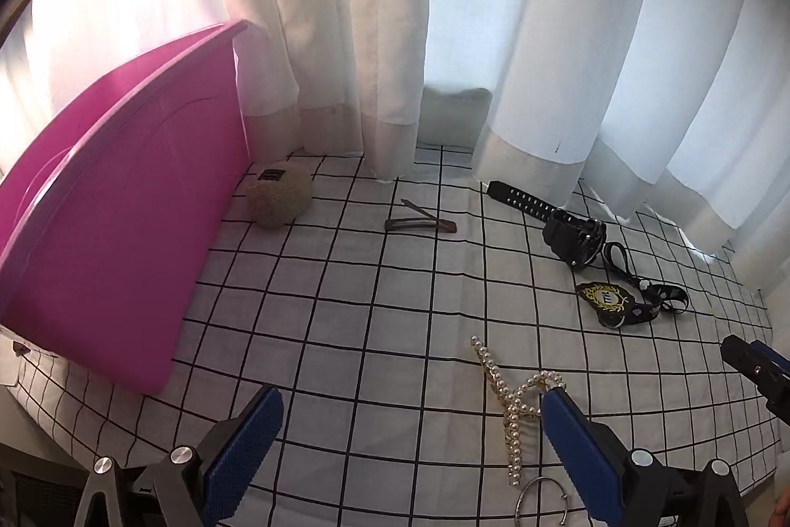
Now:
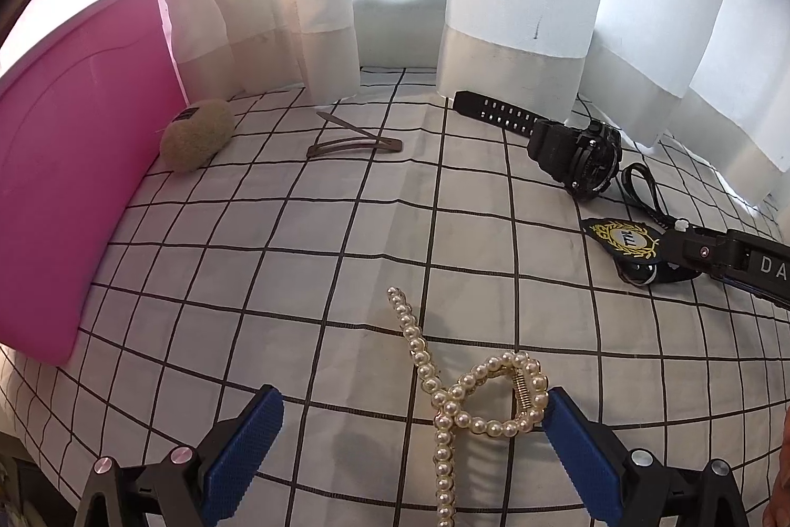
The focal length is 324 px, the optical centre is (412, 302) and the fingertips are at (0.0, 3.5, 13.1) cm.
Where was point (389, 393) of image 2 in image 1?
[473, 399]
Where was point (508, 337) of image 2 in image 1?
[535, 364]
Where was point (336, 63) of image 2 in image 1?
[402, 150]
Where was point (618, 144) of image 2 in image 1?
[604, 233]
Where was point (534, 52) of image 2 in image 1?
[554, 161]
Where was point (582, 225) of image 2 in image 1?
[576, 289]
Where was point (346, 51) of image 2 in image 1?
[410, 139]
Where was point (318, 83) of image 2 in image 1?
[385, 164]
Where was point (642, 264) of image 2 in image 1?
[614, 315]
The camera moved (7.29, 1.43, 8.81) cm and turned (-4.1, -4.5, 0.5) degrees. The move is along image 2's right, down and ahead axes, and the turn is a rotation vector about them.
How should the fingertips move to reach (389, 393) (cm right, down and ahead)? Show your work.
In image 1: (473, 399)
Lens distortion: small
Without the rotation = (473, 399) rotated by (4.1, 4.5, -0.5) degrees = (499, 375)
Parallax in x = 499 − 389 = 110 px
Pixels from centre = 499 − 412 = 87 px
Depth = (focal length × move right − pixels from centre × move ahead) / parallax = (324 × 7.29 − 87 × 8.81) / 110 = (2361.96 − 766.47) / 110 = 1595.49 / 110 = 14.5 cm
Right of the camera = (x − centre x) × depth / focal length = (389 − 412) × 14.5 / 324 = -1.0 cm
Down from the camera = (y − centre y) × depth / focal length = (393 − 302) × 14.5 / 324 = 4.1 cm
From the fingertips = (right, down, depth) − fingertips = (-1.0, 4.1, 14.5) − (0.0, 3.5, 13.1) = (-1.0, 0.6, 1.4) cm
Would the fingertips close on that exact spot? maybe
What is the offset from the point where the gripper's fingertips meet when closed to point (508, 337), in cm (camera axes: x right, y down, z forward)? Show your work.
In image 1: (535, 364)
Lens distortion: too large to triangulate
Depth by eye ≈ 15.1 cm
Right of the camera ≈ 4.7 cm
Down from the camera ≈ 1.7 cm
From the fingertips = (right, down, depth) − fingertips = (4.7, 1.7, 15.1) − (0.0, 3.5, 13.1) = (4.7, -1.8, 2.0) cm
Would the fingertips close on that exact spot? no
